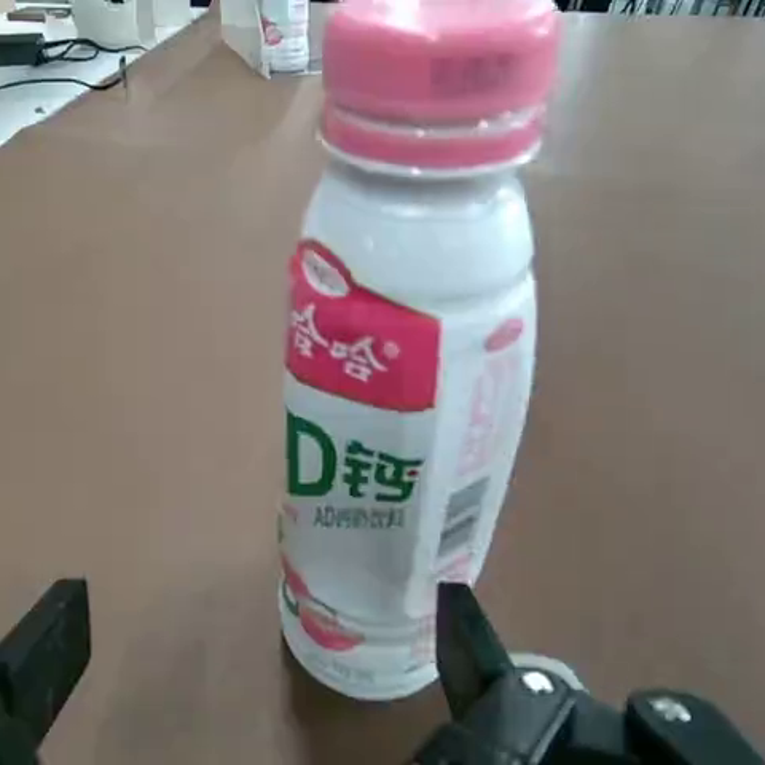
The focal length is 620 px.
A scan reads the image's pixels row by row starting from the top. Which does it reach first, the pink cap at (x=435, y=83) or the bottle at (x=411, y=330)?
The pink cap.

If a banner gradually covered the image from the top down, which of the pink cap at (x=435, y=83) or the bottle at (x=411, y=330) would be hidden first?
The pink cap.

